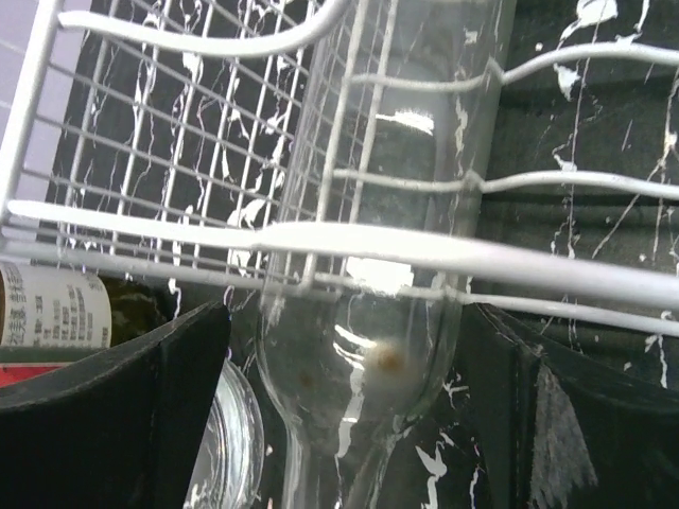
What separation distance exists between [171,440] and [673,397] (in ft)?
0.337

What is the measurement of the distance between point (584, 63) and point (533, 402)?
128mm

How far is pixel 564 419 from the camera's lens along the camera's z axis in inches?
2.95

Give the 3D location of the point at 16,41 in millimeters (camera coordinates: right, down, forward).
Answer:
(-280, -185, 418)

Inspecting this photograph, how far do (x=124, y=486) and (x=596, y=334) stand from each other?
13.3 cm

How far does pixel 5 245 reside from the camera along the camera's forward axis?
0.100m

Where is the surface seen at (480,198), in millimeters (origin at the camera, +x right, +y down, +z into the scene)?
(53, -21, 171)

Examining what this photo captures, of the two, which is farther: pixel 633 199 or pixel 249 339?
pixel 249 339

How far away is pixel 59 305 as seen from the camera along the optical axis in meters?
0.222

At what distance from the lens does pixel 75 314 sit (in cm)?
22.6

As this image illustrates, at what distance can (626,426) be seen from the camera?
0.188 feet

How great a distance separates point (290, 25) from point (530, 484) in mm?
250

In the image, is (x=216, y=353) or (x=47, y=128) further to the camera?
(x=47, y=128)

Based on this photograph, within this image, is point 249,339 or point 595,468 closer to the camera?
point 595,468

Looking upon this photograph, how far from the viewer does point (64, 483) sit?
71mm

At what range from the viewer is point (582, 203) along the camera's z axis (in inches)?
5.87

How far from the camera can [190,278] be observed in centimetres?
14.1
